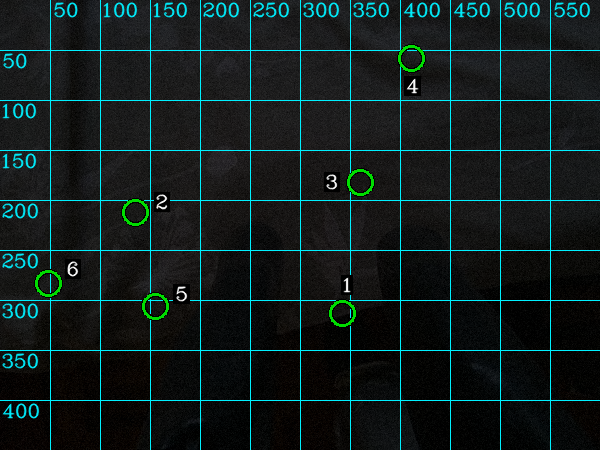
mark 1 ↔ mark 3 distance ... 3.9 in
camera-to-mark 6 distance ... 10.2 in
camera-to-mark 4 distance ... 9.9 in
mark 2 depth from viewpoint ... 10.2 in
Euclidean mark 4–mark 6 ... 11.4 in
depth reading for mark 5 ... 10.6 in
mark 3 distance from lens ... 9.8 in
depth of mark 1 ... 11.0 in
